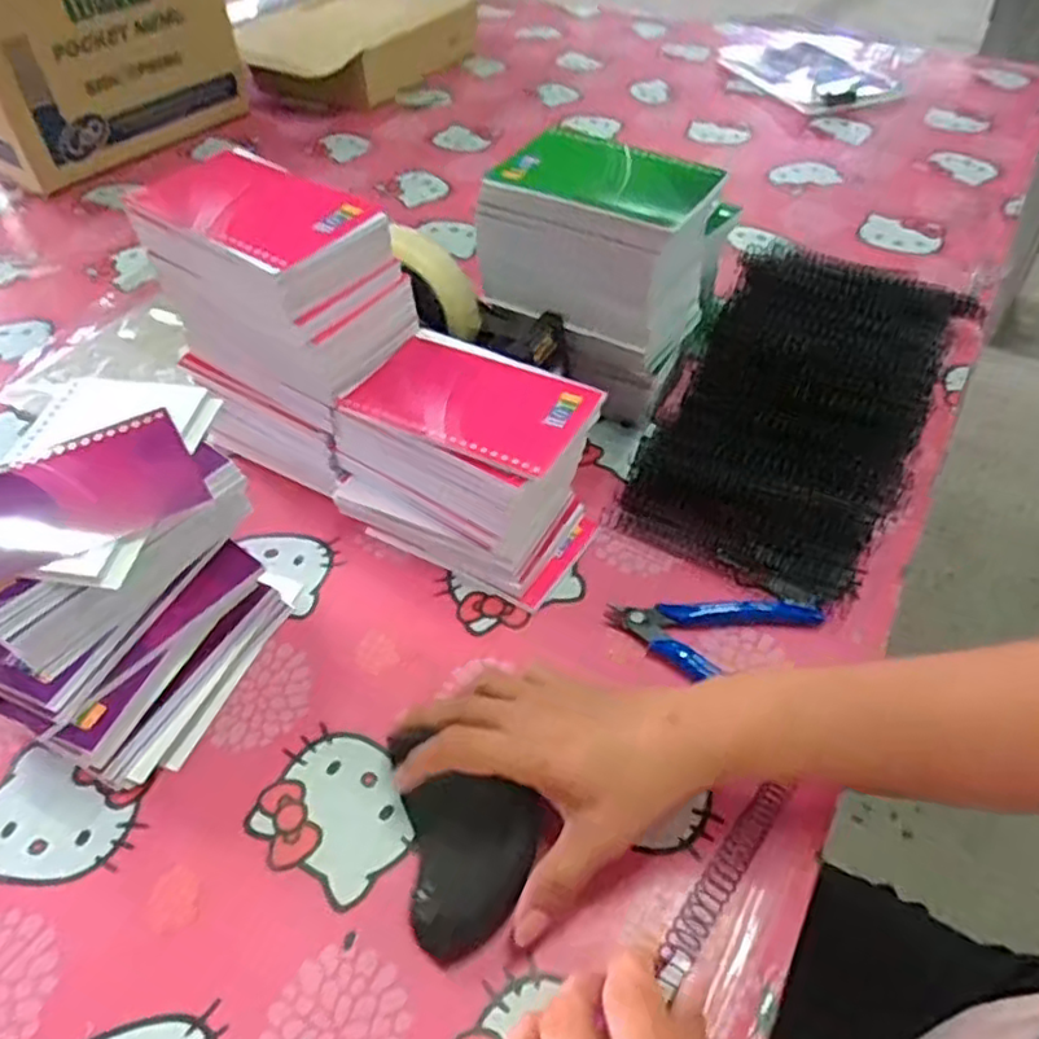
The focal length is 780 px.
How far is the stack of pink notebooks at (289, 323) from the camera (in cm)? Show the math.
Opposite edges: (206, 158), (331, 496)
Actual size ≈ 23.4 cm
Apparent size = √((331 - 206)² + (496 - 158)²) = 360 px
Depth = focal length × actual size / apparent size = 780 × 23.4 / 360 = 50.7 cm
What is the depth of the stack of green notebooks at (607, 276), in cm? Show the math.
Opposite edges: (706, 164), (609, 419)
Actual size ≈ 19.2 cm
Apparent size = √((706 - 609)² + (419 - 164)²) = 273 px
Depth = focal length × actual size / apparent size = 780 × 19.2 / 273 = 54.9 cm
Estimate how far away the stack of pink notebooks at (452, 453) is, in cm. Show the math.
Opposite edges: (338, 399), (582, 517)
Actual size ≈ 17.1 cm
Apparent size = √((582 - 338)² + (517 - 399)²) = 271 px
Depth = focal length × actual size / apparent size = 780 × 17.1 / 271 = 49.2 cm
